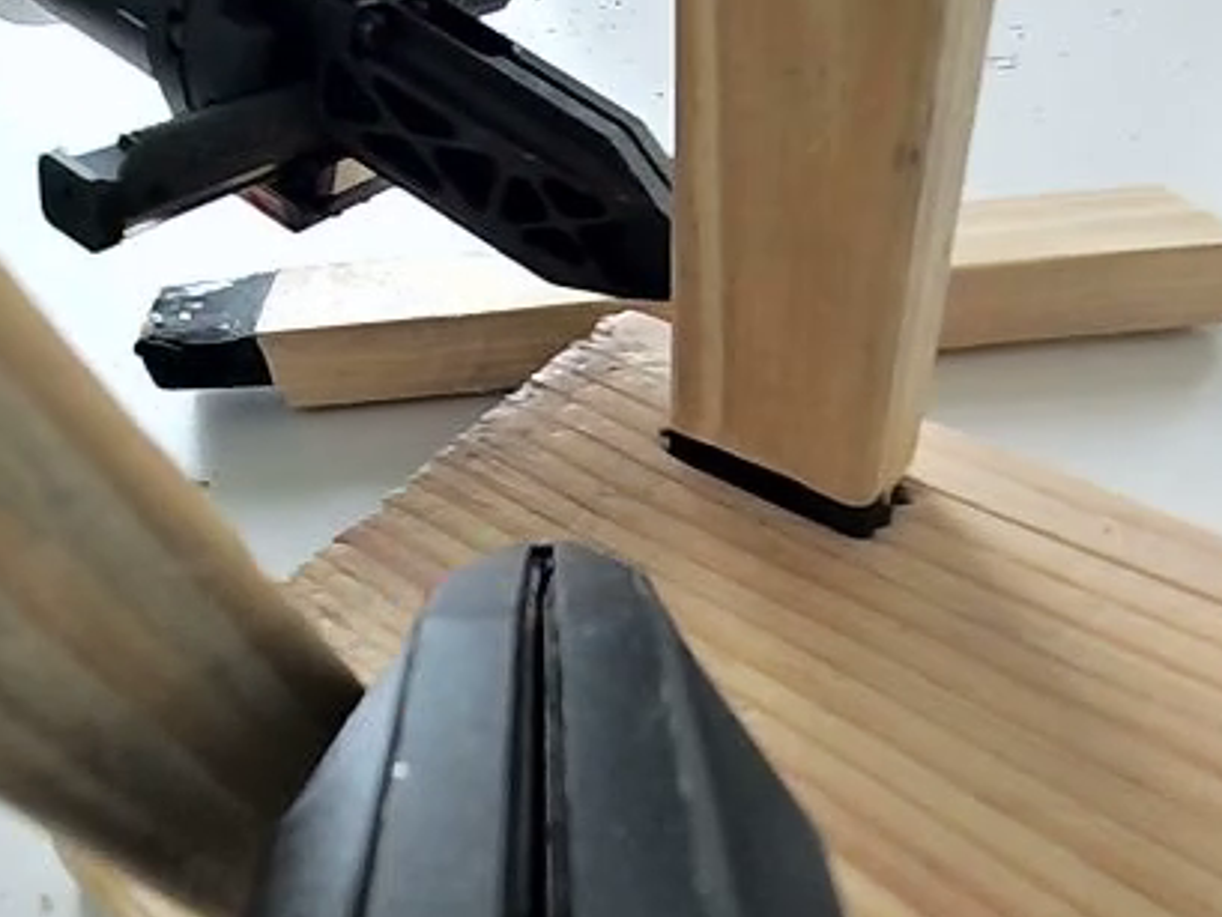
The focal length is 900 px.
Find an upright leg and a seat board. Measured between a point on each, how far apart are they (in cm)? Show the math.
Upright leg: pixel (832, 103), depth ≈ 11.1 cm
Seat board: pixel (1127, 736), depth ≈ 11.3 cm
Difference in the image plane ≈ 8.7 cm
Depth difference = 11.3 − 11.1 = 0.2 cm
Straight-line distance = √(difference in the image plane² + depth difference²) = √(8.7² + 0.2²) = 8.7 cm
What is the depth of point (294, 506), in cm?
19.3
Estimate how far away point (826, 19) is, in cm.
10.7
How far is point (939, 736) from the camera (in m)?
0.117
